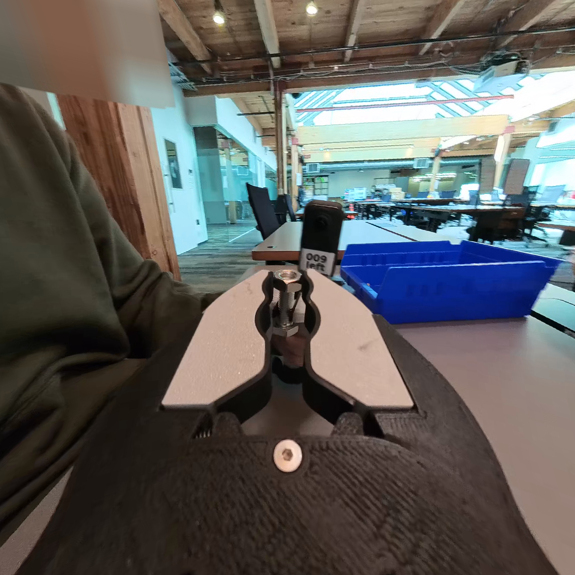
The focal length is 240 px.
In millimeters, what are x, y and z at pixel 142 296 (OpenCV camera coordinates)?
(-210, 14, 348)

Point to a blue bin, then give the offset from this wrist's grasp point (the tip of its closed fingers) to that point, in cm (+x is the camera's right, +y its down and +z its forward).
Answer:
[451, 295], offset (26.0, 2.1, 23.8)

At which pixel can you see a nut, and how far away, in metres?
(284,330), 0.153 metres

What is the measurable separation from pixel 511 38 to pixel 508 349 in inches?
226.69

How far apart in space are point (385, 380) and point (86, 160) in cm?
94.6

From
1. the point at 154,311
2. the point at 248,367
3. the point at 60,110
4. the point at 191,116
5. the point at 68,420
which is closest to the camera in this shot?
the point at 248,367

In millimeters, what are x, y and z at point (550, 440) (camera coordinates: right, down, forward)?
(227, 133, 208)

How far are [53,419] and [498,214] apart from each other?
3733 mm

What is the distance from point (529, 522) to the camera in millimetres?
157

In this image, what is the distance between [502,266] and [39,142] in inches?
23.57

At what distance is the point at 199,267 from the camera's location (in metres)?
3.600

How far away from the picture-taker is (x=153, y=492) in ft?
0.147

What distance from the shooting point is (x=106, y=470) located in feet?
0.167

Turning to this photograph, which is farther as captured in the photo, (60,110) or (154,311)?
(60,110)

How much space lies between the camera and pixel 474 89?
4102 millimetres

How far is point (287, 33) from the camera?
147.91 inches

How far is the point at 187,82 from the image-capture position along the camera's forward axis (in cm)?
420.8

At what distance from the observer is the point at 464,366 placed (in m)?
0.303

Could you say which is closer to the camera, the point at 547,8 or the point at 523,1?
the point at 547,8
